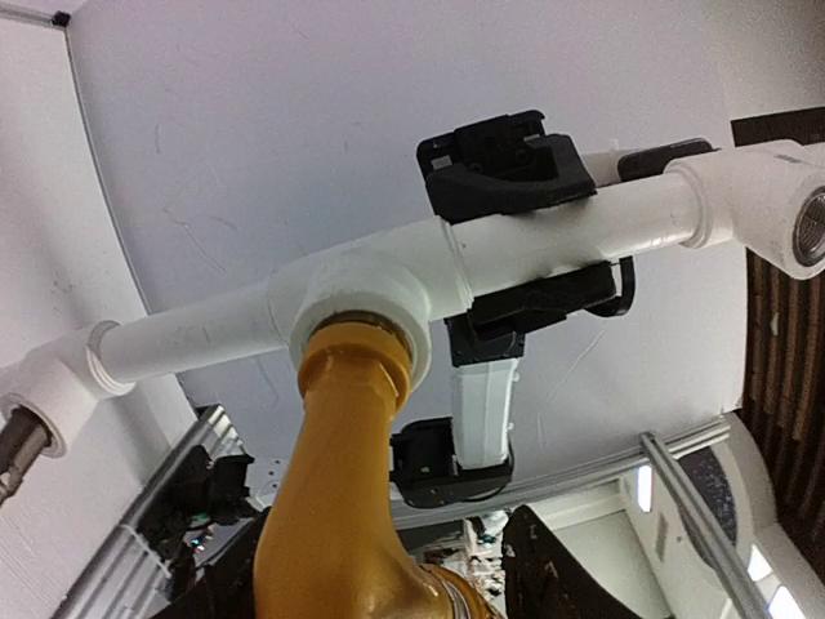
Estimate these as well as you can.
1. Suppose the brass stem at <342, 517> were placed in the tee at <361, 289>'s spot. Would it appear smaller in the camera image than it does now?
Yes.
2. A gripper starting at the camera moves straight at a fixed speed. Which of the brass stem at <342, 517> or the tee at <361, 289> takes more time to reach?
The tee.
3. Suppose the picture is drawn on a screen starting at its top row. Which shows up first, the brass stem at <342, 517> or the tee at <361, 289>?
The tee.
